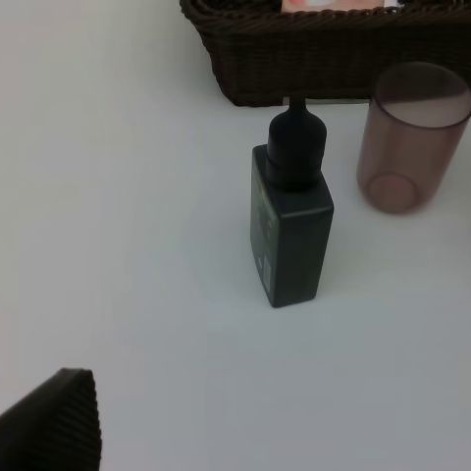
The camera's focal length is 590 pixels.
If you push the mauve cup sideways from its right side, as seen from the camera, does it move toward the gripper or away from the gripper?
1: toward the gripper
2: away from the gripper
1
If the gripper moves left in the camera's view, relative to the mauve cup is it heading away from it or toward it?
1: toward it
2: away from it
2
